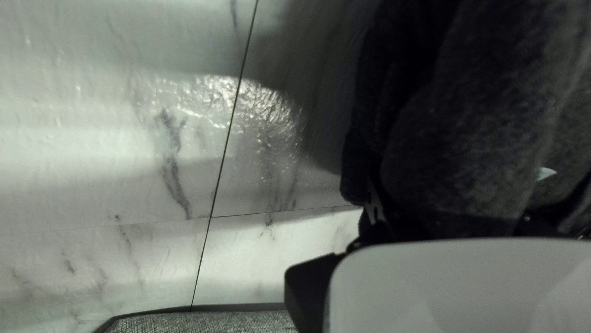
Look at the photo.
Check whether the distance from the camera to the spot at x=290, y=38 is below 0.084 m. Return a boolean.
False

depth of the spot at x=45, y=84
(in meters) Reply in plain English.
Around 0.116 m.

The spot at x=524, y=47 — depth? (in meters) Reply in plain English.
It's about 0.070 m away.

What margin of depth does the spot at x=316, y=40 have over the spot at x=529, y=156? (in meters) Reply in plain English.
The spot at x=316, y=40 is farther by 0.069 m.

Could you check which is nearer to the camera, the spot at x=59, y=78 or the spot at x=187, y=193? Reply in plain English.
the spot at x=59, y=78

Estimate the distance that separates the spot at x=524, y=47 and the spot at x=187, y=193. (in meters) Reply in plain English.
Straight line: 0.152 m.

